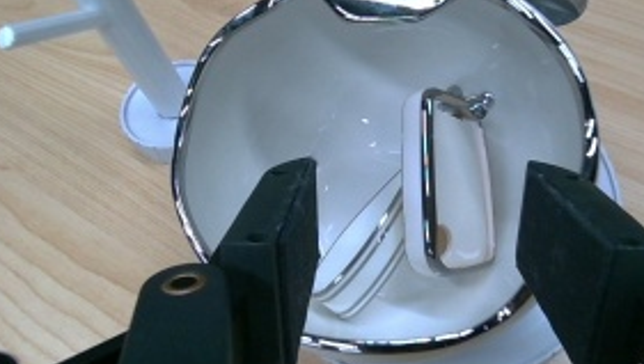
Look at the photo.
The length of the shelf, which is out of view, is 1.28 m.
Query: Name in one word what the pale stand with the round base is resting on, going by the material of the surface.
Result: Wood
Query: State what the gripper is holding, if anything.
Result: Nothing, its jaws are open
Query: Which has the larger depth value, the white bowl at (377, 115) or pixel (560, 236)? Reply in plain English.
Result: The farther one is the white bowl at (377, 115).
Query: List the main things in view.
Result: A white bowl with a shiny silver rim, some white silver-edged items, a pale stand, black gripper jaws and a wooden surface are in view.
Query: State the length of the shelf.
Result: The shelf is 1.28 m long.
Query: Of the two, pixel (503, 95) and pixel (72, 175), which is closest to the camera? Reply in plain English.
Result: Pixel (503, 95) is closer.
